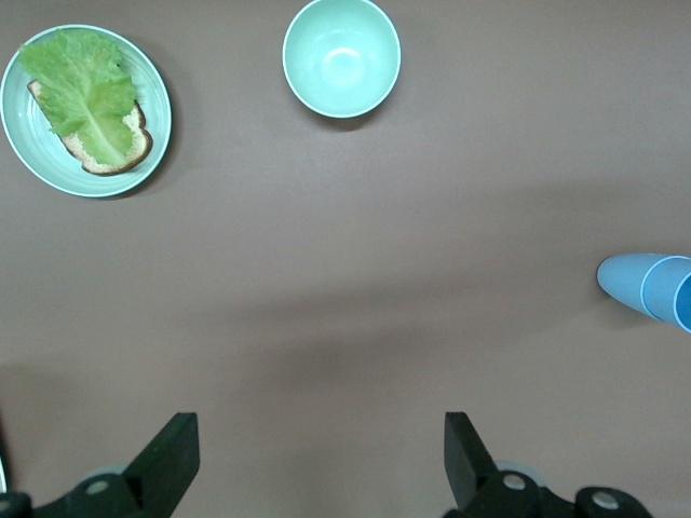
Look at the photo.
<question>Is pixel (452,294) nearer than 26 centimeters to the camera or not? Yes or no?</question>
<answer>no</answer>
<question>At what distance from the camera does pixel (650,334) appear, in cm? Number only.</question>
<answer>59.6</answer>
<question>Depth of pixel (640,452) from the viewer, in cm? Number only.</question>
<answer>62.5</answer>
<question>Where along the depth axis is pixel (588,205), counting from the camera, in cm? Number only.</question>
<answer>56.5</answer>
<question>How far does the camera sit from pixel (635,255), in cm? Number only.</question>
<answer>53.2</answer>
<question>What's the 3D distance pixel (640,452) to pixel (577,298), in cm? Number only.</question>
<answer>26.8</answer>
